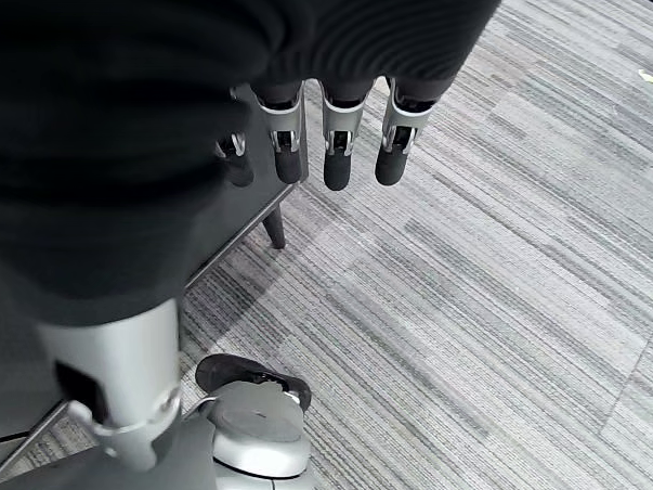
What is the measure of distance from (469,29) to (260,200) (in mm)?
320

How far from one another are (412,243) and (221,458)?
1.652ft

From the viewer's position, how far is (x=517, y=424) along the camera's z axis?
0.526 metres

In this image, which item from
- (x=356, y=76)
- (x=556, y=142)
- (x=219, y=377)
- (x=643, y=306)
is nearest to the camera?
(x=356, y=76)

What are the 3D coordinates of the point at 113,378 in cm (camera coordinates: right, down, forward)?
(-5.0, 3.1, 7.7)

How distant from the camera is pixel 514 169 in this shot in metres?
0.681

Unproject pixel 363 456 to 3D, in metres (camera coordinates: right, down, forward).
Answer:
(0.055, 0.319, 0.506)

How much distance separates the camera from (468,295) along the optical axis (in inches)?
23.28

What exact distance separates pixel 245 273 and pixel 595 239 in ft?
2.053

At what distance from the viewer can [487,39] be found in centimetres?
79.0

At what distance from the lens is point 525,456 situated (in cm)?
51.1

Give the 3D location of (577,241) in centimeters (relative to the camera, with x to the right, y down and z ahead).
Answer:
(44.5, -0.6, 63.0)

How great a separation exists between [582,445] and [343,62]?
2.206 ft

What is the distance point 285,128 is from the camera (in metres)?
0.151

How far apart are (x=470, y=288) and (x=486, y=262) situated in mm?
58

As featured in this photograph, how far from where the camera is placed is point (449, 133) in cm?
70.6

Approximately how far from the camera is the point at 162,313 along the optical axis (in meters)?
0.076

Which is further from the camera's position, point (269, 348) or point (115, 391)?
point (269, 348)

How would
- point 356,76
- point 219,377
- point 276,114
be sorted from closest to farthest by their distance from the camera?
point 356,76 < point 276,114 < point 219,377

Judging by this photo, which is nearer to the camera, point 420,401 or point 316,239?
point 420,401

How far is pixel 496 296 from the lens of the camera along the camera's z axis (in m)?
0.591

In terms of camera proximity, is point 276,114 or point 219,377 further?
point 219,377

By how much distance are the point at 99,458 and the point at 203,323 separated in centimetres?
48.1
